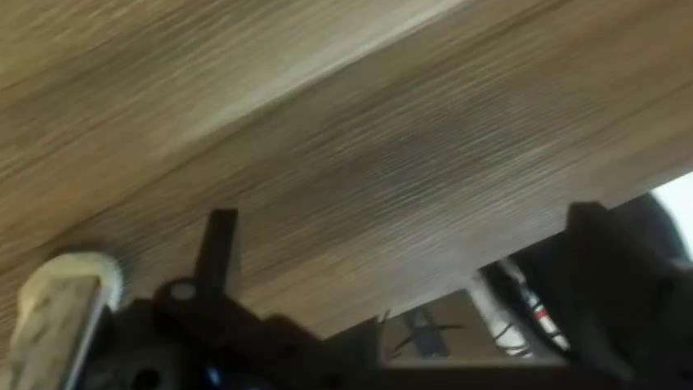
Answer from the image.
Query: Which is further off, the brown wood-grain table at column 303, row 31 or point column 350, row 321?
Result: Point column 350, row 321
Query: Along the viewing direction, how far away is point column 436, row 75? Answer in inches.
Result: 9.7 in
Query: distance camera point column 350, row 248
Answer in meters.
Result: 0.305 m
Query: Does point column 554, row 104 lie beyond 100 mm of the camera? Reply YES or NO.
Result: YES
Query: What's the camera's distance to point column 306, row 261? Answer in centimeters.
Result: 30.4 cm
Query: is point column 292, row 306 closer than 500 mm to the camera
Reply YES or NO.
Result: YES
